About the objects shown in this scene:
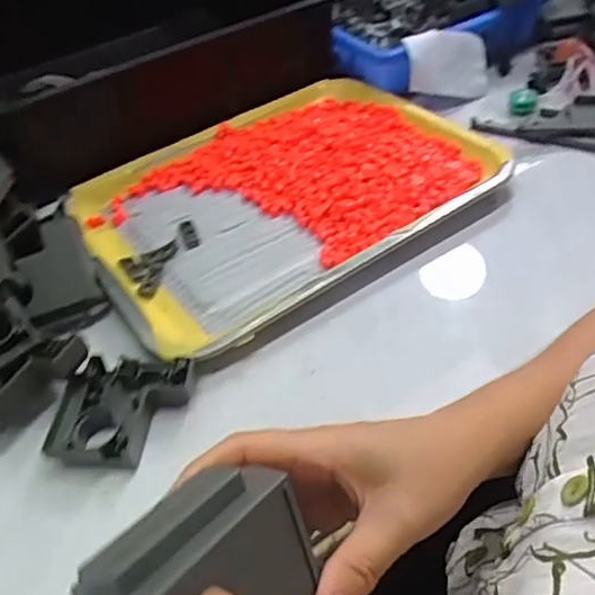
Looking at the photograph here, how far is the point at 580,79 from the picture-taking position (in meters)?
0.655

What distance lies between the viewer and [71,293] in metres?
0.474

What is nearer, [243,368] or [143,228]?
[243,368]

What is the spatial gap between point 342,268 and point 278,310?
0.060 m

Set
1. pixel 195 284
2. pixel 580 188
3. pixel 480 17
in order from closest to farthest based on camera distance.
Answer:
1. pixel 195 284
2. pixel 580 188
3. pixel 480 17

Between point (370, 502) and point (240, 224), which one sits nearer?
point (370, 502)

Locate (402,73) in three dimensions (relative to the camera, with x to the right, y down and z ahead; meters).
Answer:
(0.110, -0.235, 0.667)

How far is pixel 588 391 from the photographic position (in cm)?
26.8

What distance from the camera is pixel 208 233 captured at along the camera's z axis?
1.778ft

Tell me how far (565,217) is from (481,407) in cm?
30.2

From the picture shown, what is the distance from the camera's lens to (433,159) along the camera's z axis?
582 millimetres

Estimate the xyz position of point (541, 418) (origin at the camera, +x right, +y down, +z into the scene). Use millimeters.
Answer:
(120, 60, 313)

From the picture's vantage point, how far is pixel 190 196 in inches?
23.15

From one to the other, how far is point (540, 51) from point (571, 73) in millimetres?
81

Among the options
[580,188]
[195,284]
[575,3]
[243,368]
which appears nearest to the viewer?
[243,368]

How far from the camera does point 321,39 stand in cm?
79.9

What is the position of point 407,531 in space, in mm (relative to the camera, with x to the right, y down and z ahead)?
(44, 94, 254)

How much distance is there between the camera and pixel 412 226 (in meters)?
0.500

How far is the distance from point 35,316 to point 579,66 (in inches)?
22.82

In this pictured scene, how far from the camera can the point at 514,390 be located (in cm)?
33.3

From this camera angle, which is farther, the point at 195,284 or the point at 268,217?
the point at 268,217

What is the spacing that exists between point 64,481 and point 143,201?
29.0 centimetres

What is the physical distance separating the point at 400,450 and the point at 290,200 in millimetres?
327
